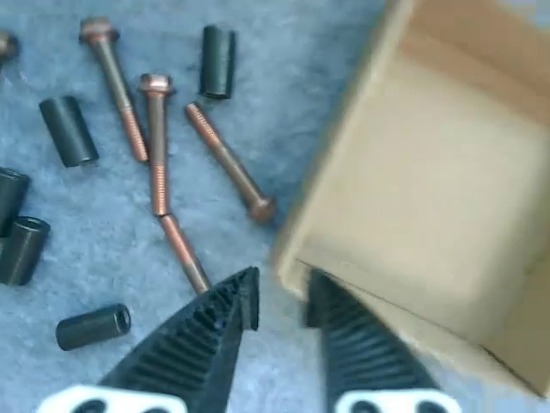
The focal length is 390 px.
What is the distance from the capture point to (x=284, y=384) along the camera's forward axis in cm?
23.7

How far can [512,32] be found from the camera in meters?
0.18

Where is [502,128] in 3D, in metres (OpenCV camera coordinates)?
(0.125, -0.045, 0.225)

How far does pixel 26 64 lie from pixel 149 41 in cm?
6.7

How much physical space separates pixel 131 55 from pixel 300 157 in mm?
107

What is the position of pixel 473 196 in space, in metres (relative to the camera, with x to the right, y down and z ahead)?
(0.110, -0.006, 0.228)

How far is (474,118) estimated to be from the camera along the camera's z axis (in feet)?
0.73

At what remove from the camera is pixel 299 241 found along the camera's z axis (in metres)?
0.17

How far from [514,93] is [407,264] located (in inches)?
4.56

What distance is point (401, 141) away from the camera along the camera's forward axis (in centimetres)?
22.3

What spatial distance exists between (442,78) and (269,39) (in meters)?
0.10

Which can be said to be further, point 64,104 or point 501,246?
point 501,246

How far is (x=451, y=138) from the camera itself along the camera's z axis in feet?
0.74

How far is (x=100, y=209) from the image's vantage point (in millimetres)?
217

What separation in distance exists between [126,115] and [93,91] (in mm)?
25

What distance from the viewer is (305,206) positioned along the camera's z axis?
0.18 metres

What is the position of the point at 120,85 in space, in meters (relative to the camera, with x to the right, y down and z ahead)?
(-0.087, -0.064, 0.205)

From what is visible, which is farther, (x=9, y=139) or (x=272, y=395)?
(x=272, y=395)

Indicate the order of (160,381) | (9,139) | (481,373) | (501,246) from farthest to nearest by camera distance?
(501,246), (9,139), (481,373), (160,381)

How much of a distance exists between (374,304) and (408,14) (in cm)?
14.4

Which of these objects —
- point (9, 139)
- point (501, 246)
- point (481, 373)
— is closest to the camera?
point (481, 373)

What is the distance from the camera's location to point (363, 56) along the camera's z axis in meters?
0.21

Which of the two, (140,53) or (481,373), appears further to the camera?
(140,53)
